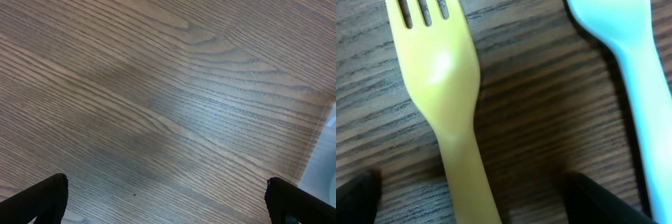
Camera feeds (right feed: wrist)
**According to the camera on the gripper, do we move up or down to point at the yellow fork at x=445, y=85?**
Shift up.

**Check whether the pale blue fork at x=625, y=20 lies right of the TCP. (yes/no)**
Yes.

**Estimate how much forward motion is left before the fingertips draw even with the pale blue fork at x=625, y=20.**
Something like 0.011 metres.

**up or down, tool frame, gripper line to the pale blue fork at x=625, y=20, how far**
It's 0.057 metres up.

**Looking down the gripper's axis, how far ahead of the tips is the yellow fork at x=445, y=85?**
0.005 metres.

